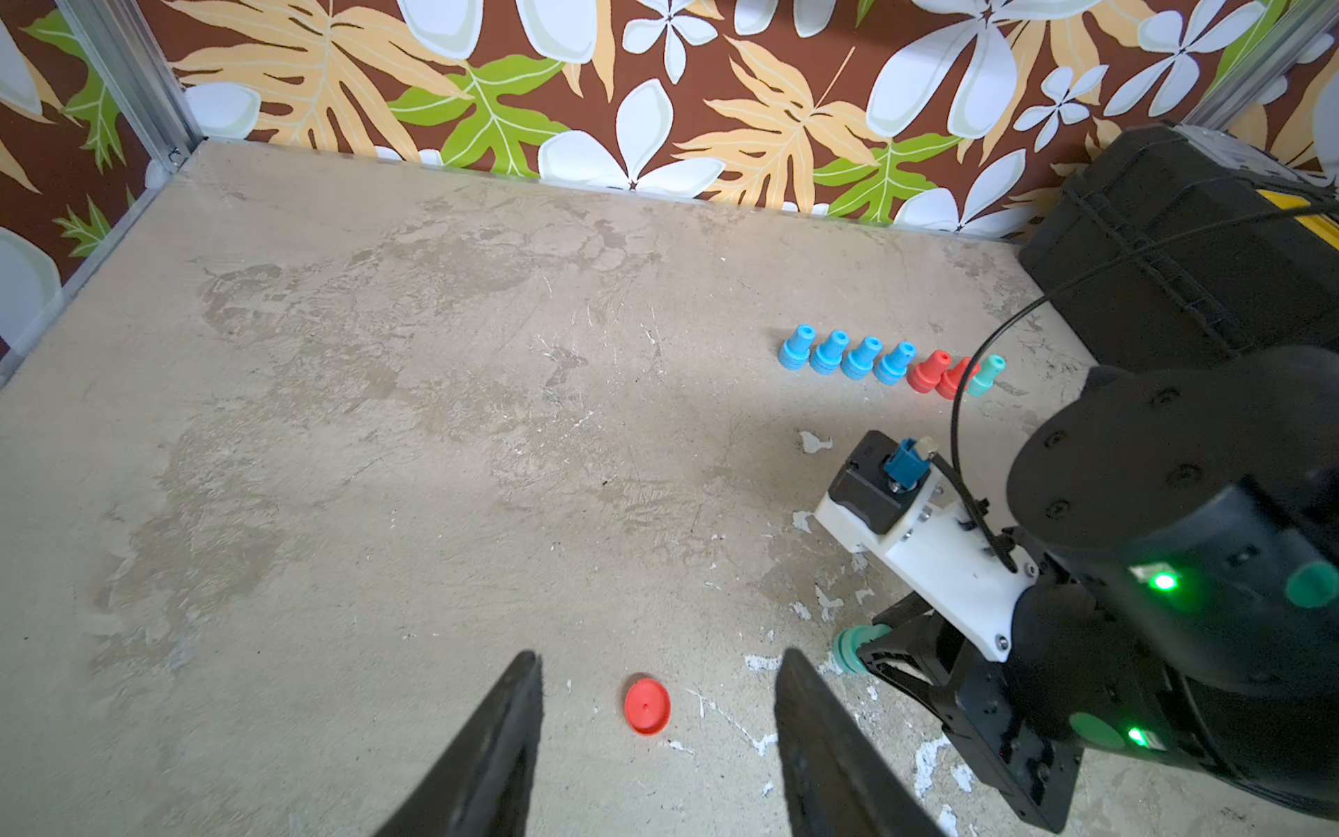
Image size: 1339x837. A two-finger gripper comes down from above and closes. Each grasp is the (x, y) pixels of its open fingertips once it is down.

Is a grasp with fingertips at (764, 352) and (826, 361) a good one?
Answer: No

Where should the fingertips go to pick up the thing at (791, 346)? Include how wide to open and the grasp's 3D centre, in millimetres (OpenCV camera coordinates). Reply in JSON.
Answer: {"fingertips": [[787, 333], [798, 379]], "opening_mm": 55, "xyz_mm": [122, -49, 446]}

